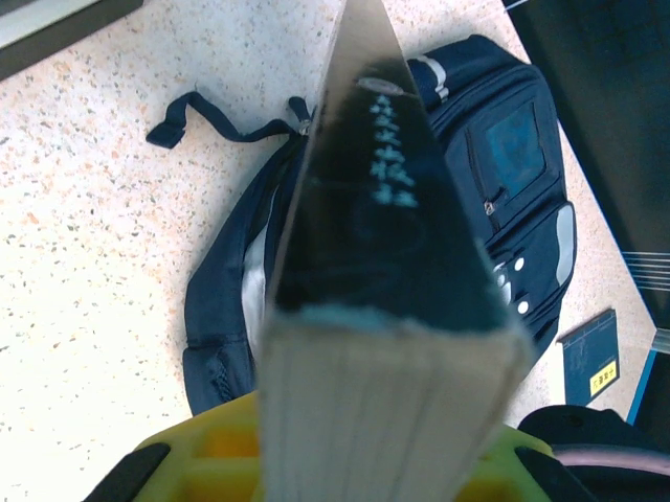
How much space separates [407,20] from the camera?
398 millimetres

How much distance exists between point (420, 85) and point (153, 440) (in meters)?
0.349

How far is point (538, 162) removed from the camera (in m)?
0.420

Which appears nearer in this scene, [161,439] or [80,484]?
[161,439]

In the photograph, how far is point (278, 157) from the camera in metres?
0.295

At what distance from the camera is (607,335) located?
68.5 cm

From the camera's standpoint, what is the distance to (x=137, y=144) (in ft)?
0.881

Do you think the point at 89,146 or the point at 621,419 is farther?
the point at 89,146

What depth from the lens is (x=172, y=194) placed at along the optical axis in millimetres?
283

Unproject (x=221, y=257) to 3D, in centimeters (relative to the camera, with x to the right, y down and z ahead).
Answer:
(-7.5, 0.5, 27.0)

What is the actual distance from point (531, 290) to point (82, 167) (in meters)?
0.440

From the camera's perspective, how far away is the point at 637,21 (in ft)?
1.473

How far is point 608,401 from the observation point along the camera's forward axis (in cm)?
72.5

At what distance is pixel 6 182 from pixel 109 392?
14.4 cm

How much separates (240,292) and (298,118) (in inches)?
6.04

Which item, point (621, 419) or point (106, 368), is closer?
point (621, 419)

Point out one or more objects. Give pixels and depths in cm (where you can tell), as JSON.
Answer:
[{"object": "bag", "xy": [503, 168], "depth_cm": 39.3}, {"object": "book", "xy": [387, 241]}]

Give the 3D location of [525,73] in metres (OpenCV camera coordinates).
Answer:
(0.190, -0.177, 0.404)
